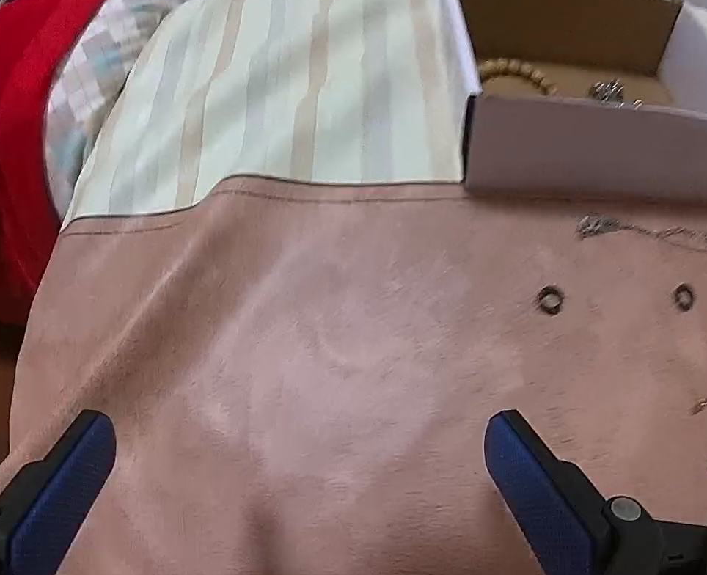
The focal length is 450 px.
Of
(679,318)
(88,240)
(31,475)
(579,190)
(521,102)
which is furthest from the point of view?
(88,240)

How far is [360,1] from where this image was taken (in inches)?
12.43

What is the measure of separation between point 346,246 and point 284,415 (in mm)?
90

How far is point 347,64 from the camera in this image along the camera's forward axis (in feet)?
0.927

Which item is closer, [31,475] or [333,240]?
[31,475]

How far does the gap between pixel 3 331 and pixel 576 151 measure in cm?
104.4

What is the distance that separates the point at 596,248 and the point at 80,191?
1.088ft

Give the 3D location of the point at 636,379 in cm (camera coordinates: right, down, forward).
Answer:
(14.1, 4.5, 18.9)

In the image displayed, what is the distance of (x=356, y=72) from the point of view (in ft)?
0.915

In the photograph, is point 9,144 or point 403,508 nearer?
point 403,508

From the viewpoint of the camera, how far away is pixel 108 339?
216 millimetres

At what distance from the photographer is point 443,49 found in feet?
0.926

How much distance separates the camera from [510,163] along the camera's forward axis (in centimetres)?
21.4

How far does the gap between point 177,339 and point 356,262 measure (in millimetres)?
99

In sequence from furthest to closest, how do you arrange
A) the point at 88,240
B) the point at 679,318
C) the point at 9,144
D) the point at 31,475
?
the point at 9,144 > the point at 88,240 > the point at 679,318 > the point at 31,475

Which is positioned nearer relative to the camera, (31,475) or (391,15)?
(31,475)

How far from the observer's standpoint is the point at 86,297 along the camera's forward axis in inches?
9.32

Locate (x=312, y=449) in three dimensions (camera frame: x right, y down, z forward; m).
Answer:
(-0.017, 0.073, 0.194)

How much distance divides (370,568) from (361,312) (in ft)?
0.396

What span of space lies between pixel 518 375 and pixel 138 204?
23.9 centimetres

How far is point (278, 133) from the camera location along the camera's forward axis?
263 millimetres

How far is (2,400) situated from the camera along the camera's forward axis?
692 mm

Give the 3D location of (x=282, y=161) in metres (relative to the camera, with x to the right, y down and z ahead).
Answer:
(-0.040, -0.073, 0.253)
